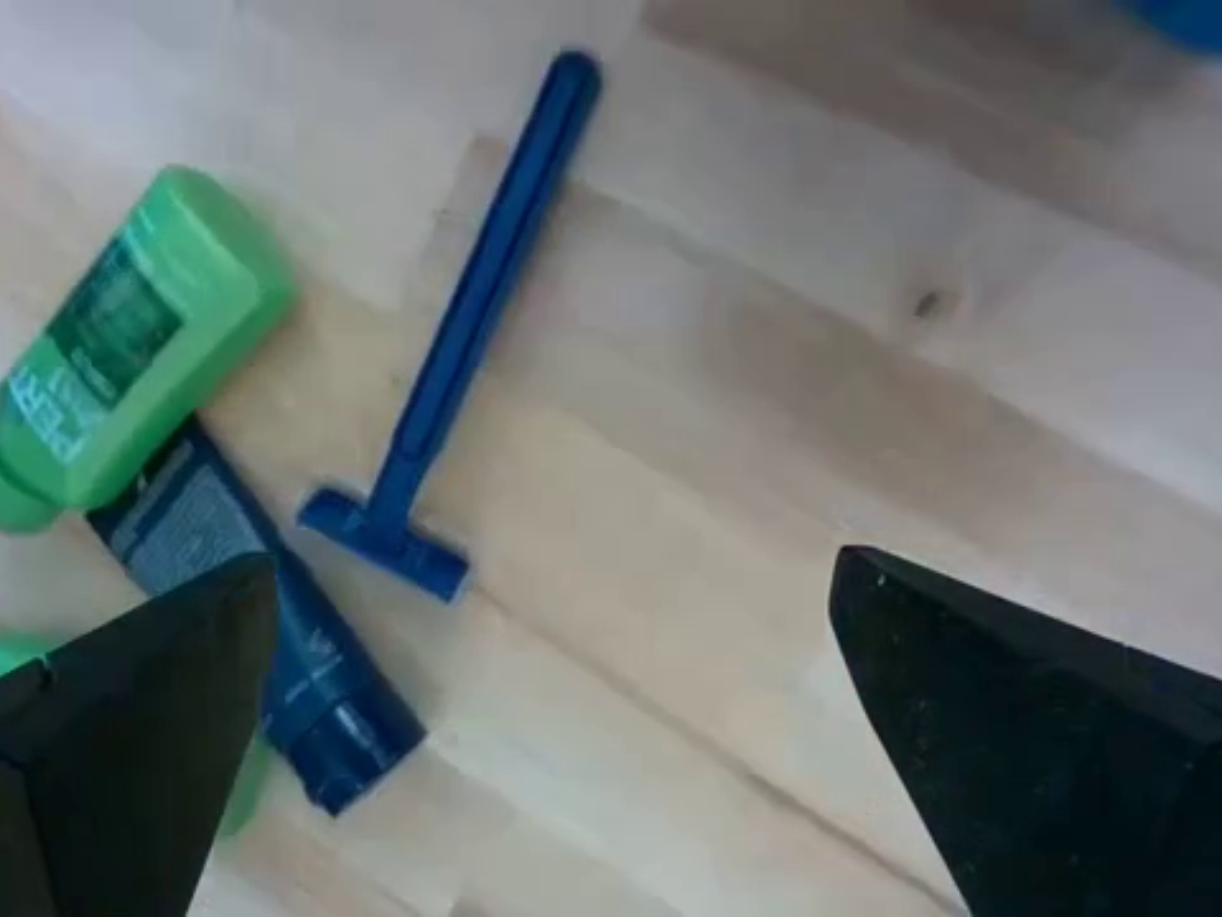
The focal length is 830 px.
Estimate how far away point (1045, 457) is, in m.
0.15
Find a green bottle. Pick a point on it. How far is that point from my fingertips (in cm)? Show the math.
Where the fingertips would meet: pixel (573, 596), depth ≈ 10.9 cm
Green bottle: pixel (184, 291), depth ≈ 16.7 cm
Forward = object depth - fingertip depth = 16.7 - 10.9 = 5.8 cm
Right of the fingertips ≈ -7.3 cm
Down from the fingertips ≈ -5.2 cm
Distance = √(forward² + right² + down²) = √(5.8² + (-7.3)² + (-5.2)²) = 10.7 cm
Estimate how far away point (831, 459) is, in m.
0.16
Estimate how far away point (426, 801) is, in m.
0.21
